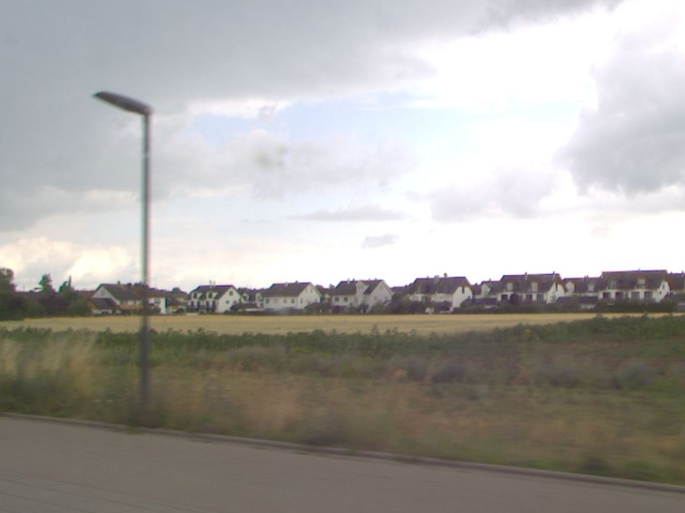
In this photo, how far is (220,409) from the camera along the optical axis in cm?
1050

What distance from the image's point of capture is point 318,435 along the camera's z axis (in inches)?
339

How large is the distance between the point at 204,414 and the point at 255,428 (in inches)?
30.5

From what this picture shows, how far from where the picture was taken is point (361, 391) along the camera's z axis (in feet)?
57.8

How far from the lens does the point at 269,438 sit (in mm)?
9152

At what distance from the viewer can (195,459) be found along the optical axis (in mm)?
8159

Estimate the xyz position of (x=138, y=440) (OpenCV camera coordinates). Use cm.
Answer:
(-239, 214, 961)

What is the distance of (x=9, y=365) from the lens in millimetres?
14239

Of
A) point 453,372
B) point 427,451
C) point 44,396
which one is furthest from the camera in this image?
point 453,372

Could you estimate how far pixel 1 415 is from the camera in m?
12.6

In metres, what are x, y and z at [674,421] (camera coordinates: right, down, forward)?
(5.25, 2.50, 11.56)

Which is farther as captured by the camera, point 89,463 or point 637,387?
point 637,387

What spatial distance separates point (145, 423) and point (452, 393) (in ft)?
27.4

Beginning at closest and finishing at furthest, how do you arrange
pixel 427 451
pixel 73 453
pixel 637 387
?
pixel 427 451 < pixel 73 453 < pixel 637 387

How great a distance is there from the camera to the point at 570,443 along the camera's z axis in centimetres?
951

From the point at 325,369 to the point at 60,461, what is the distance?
51.5 ft

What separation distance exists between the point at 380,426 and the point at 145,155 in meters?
4.90

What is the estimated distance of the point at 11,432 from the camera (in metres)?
10.6

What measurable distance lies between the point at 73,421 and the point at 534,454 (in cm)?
676

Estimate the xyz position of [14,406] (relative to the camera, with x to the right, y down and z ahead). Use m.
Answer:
(-5.13, 2.34, 13.12)

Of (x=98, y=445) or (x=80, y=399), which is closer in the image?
(x=98, y=445)

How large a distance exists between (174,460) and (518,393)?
9.85 meters

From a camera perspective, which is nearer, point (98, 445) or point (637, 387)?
point (98, 445)
